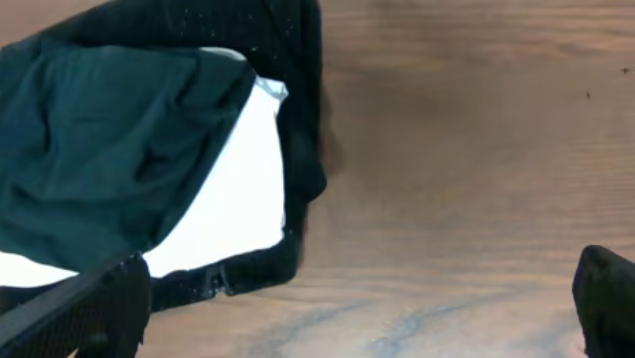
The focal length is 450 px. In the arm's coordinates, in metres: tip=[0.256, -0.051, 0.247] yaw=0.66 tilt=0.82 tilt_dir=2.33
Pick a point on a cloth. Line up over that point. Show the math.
Cloth: pixel (228, 225)
Where the gripper would land: (386, 279)
Gap right in the picture ≈ -0.094 m
Gap up in the picture ≈ 0.030 m
Picture right, in the arm's axes = (cos(yaw), sin(yaw)) = (cos(0.66), sin(0.66)) = (0.790, 0.613)
Picture up, in the arm's axes = (-sin(yaw), cos(yaw)) = (-0.613, 0.790)
Move = gap right × picture right + gap up × picture up = -0.094 × (0.790, 0.613) + 0.030 × (-0.613, 0.790) = (-0.093, -0.034) m
New position = tip + move = (0.256, -0.051) + (-0.093, -0.034) = (0.163, -0.085) m
Distance to move = √((-0.093)² + (-0.034)²) = 0.099 m
Lined up before moving (within 0.02 m)? 0.099 ≥ 0.02, so no
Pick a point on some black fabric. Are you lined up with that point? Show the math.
Black fabric: pixel (241, 4)
Where the gripper would land: (386, 279)
Gap right in the picture ≈ -0.109 m
Gap up in the picture ≈ 0.204 m
Picture right, in the arm's axes = (cos(yaw), sin(yaw)) = (cos(0.66), sin(0.66)) = (0.790, 0.613)
Picture up, in the arm's axes = (-sin(yaw), cos(yaw)) = (-0.613, 0.790)
Move = gap right × picture right + gap up × picture up = -0.109 × (0.790, 0.613) + 0.204 × (-0.613, 0.790) = (-0.211, 0.094) m
New position = tip + move = (0.256, -0.051) + (-0.211, 0.094) = (0.045, 0.043) m
Distance to move = √((-0.211)² + 0.094²) = 0.231 m
Lined up (within 0.02 m)? 0.231 ≥ 0.02, so no
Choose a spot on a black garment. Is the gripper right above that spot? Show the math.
Black garment: pixel (81, 156)
Where the gripper would land: (386, 279)
Gap right in the picture ≈ -0.162 m
Gap up in the picture ≈ 0.061 m
Picture right, in the arm's axes = (cos(yaw), sin(yaw)) = (cos(0.66), sin(0.66)) = (0.790, 0.613)
Picture up, in the arm's axes = (-sin(yaw), cos(yaw)) = (-0.613, 0.790)
Move = gap right × picture right + gap up × picture up = -0.162 × (0.790, 0.613) + 0.061 × (-0.613, 0.790) = (-0.165, -0.051) m
New position = tip + move = (0.256, -0.051) + (-0.165, -0.051) = (0.091, -0.102) m
Distance to move = √((-0.165)² + (-0.051)²) = 0.173 m
Lined up (within 0.02 m)? 0.173 ≥ 0.02, so no
